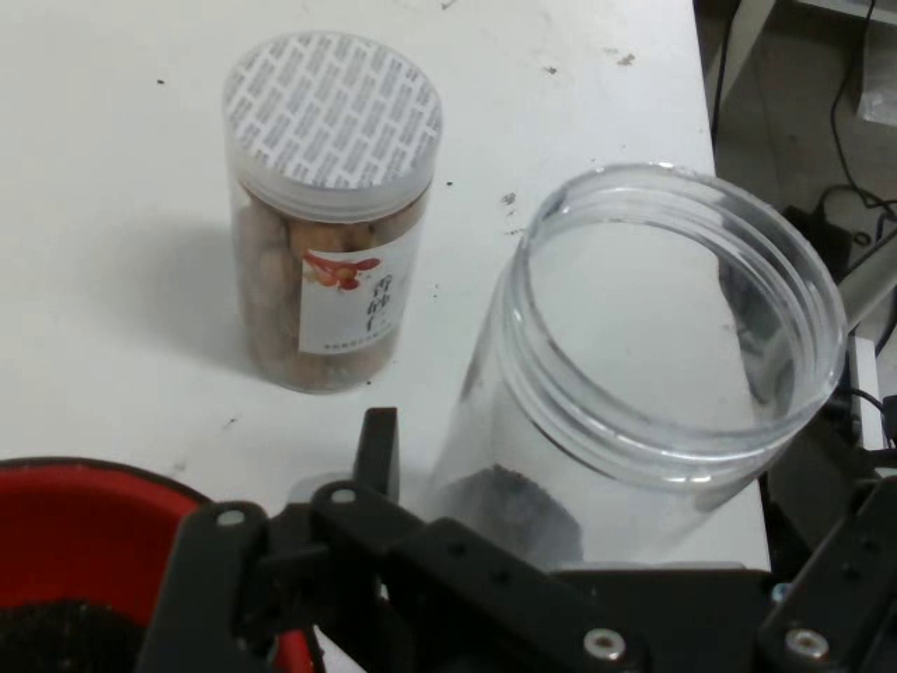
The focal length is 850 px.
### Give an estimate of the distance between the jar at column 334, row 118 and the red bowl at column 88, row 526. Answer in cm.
~13.7 centimeters

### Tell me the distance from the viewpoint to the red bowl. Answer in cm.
Close to 24.6 centimeters.

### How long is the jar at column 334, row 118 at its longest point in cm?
Estimated 13.0 centimeters.

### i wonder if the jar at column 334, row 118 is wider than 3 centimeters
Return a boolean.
true

